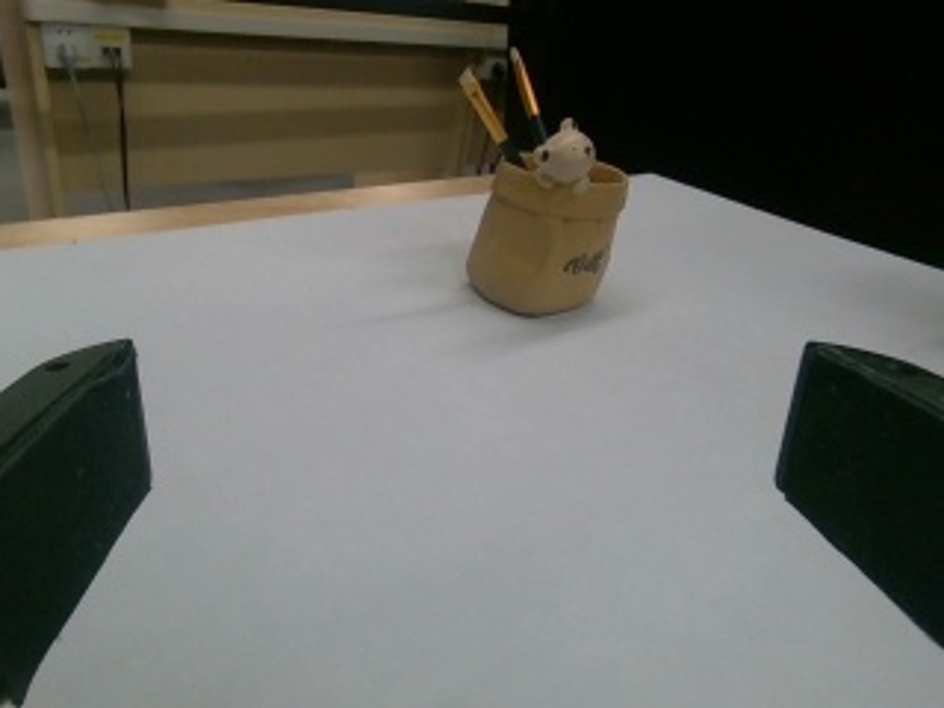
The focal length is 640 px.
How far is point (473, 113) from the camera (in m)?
1.92
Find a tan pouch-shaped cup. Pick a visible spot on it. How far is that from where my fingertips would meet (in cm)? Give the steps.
Where the fingertips would meet: at (452, 365), depth ≈ 11.2 cm
Tan pouch-shaped cup: at (541, 252), depth ≈ 34.9 cm
Forward = object depth − fingertip depth = 34.9 − 11.2 = 23.7 cm
Right of the fingertips ≈ 7.0 cm
Down from the fingertips ≈ -5.8 cm
Distance = √(forward² + right² + down²) = √(23.7² + 7.0² + (-5.8)²) = 25.4 cm
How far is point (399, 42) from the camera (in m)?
1.70
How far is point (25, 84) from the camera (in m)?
1.41
